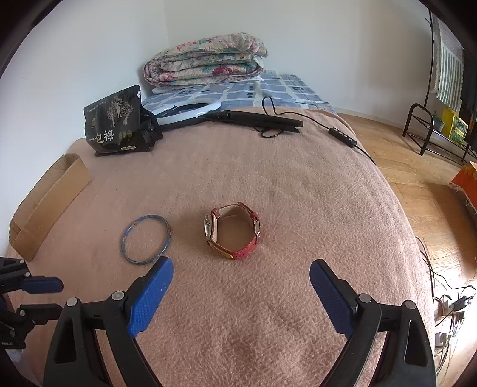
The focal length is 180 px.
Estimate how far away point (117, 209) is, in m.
0.24
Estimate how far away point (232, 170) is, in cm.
27.4
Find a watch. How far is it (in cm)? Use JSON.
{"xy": [233, 230], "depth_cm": 19.8}
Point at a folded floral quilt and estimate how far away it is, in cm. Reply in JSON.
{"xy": [206, 59], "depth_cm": 78.8}
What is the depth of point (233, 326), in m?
0.13
